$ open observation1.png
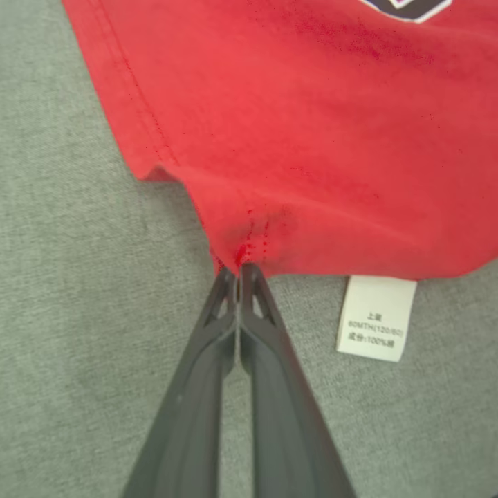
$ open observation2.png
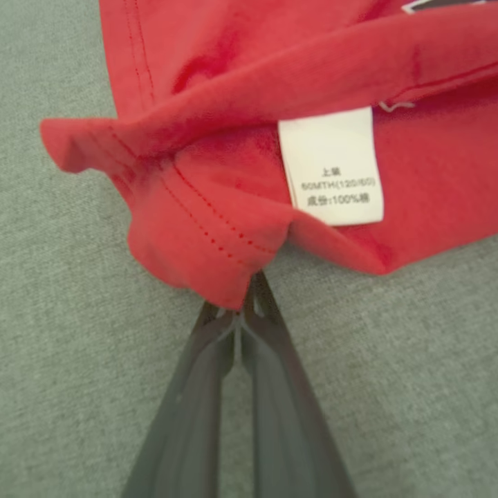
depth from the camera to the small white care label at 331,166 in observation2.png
roughly 10cm
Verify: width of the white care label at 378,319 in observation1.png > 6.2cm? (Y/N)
N
